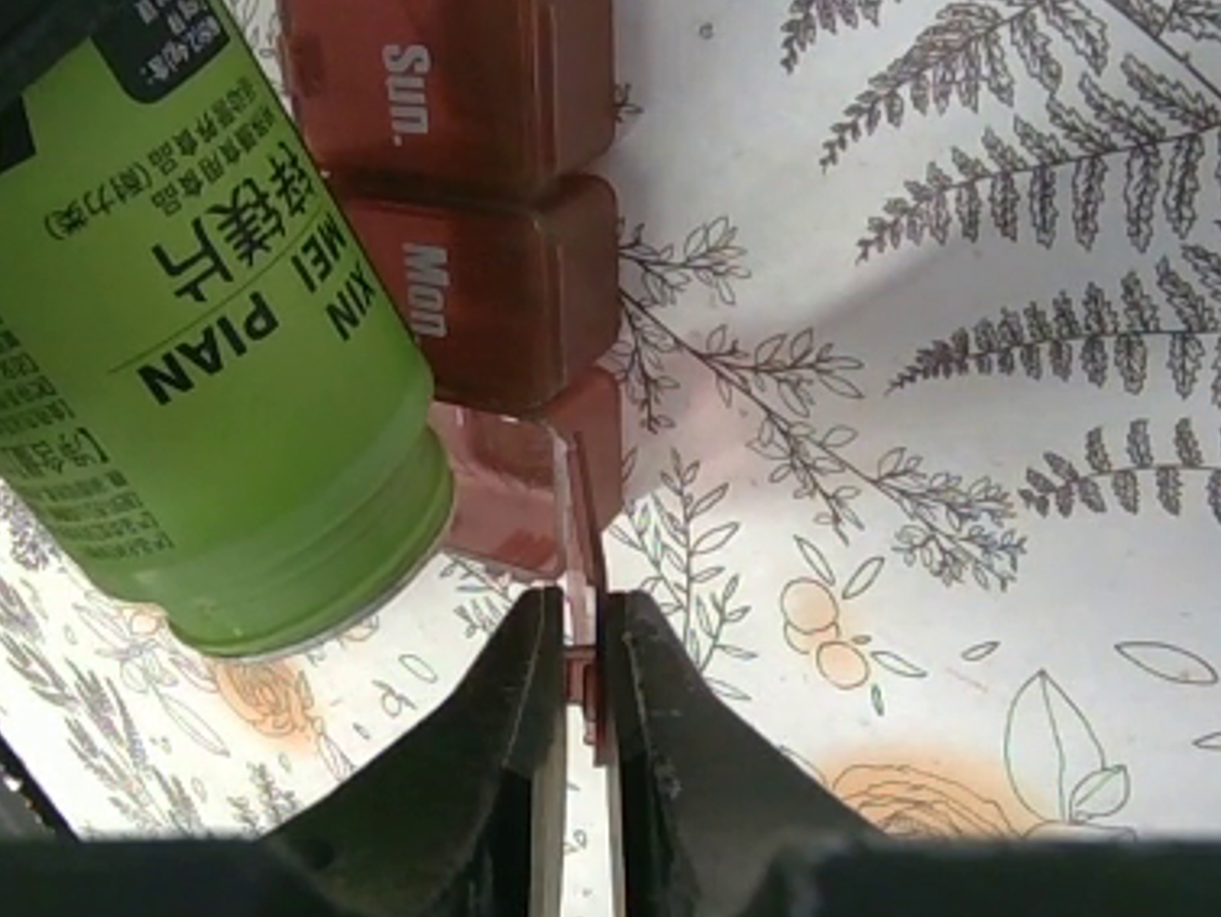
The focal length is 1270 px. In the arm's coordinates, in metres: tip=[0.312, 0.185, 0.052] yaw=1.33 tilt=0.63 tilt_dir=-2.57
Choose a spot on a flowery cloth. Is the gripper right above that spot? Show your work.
Flowery cloth: pixel (1112, 163)
Where the gripper would land: (734, 469)
Gap right in the picture ≈ 0.046 m
Gap up in the picture ≈ 0.049 m
Picture right, in the arm's axes = (cos(yaw), sin(yaw)) = (cos(1.33), sin(1.33)) = (0.238, 0.971)
Picture up, in the arm's axes = (-sin(yaw), cos(yaw)) = (-0.971, 0.238)
Move = gap right · picture right + gap up · picture up = 0.046 · (0.238, 0.971) + 0.049 · (-0.971, 0.238) = (-0.037, 0.056) m
Target = tip + move = (0.312, 0.185) + (-0.037, 0.056) = (0.275, 0.241) m
Length of the move = √((-0.037)² + 0.056²) = 0.067 m
Lined up (within 0.02 m)? 0.067 ≥ 0.02, so no
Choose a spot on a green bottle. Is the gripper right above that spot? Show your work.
Green bottle: pixel (134, 293)
Where the gripper would land: (734, 469)
Gap right in the picture ≈ -0.034 m
Gap up in the picture ≈ 0.044 m
Picture right, in the arm's axes = (cos(yaw), sin(yaw)) = (cos(1.33), sin(1.33)) = (0.238, 0.971)
Picture up, in the arm's axes = (-sin(yaw), cos(yaw)) = (-0.971, 0.238)
Move = gap right · picture right + gap up · picture up = -0.034 · (0.238, 0.971) + 0.044 · (-0.971, 0.238) = (-0.051, -0.023) m
Target = tip + move = (0.312, 0.185) + (-0.051, -0.023) = (0.261, 0.162) m
Length of the move = √((-0.051)² + (-0.023)²) = 0.056 m
Lined up (within 0.02 m)? 0.056 ≥ 0.02, so no
